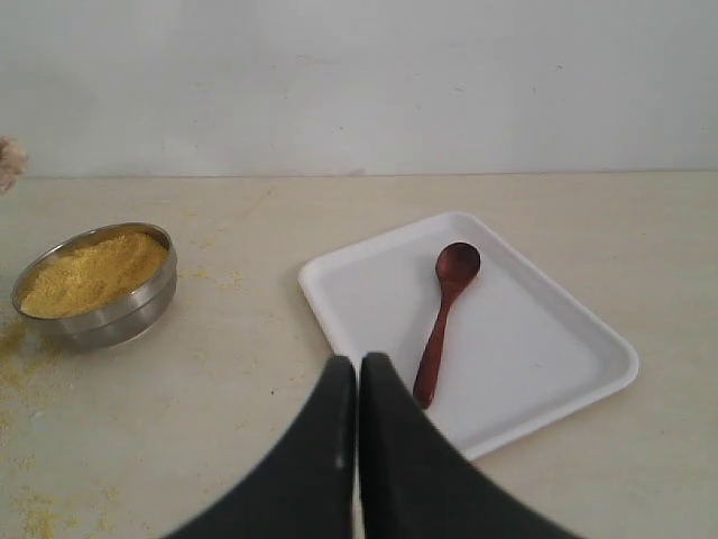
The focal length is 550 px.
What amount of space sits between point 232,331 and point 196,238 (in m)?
0.182

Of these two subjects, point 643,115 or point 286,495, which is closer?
point 286,495

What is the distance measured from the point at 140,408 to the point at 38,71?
0.480 meters

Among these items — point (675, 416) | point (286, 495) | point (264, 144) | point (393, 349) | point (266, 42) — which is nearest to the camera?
point (286, 495)

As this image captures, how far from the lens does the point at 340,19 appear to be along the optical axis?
595 mm

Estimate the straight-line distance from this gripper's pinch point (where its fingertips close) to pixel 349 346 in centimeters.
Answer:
34.8

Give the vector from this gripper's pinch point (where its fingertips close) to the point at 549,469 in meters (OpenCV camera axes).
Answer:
(0.123, 0.110, 0.235)

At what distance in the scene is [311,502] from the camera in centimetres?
6.6

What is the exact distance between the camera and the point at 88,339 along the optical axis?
460 mm

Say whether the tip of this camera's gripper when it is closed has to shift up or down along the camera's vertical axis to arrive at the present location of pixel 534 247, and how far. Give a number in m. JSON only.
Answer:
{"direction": "up", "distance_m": 0.031}

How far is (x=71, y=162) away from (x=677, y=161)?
772mm

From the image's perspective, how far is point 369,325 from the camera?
1.593 feet

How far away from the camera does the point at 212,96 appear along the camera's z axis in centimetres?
67.6

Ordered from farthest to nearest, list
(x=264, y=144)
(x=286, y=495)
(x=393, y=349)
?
1. (x=264, y=144)
2. (x=393, y=349)
3. (x=286, y=495)

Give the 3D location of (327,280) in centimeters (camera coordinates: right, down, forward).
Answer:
(-3.0, 3.3, 54.7)

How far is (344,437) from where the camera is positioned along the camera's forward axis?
0.087m

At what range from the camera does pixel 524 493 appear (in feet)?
1.130

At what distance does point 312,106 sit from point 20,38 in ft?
1.175

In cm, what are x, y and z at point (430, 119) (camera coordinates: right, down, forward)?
(8.6, -15.0, 64.9)

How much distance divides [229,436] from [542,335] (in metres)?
0.257

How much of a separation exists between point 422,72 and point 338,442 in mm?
583

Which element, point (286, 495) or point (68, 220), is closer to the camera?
point (286, 495)

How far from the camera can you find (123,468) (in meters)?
0.402

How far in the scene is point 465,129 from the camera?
2.130ft

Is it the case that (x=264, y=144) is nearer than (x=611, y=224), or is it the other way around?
(x=611, y=224)

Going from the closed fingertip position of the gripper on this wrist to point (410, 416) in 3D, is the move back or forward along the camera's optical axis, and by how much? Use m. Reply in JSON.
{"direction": "back", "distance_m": 0.031}

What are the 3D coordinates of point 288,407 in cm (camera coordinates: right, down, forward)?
(-5.3, 12.3, 42.6)
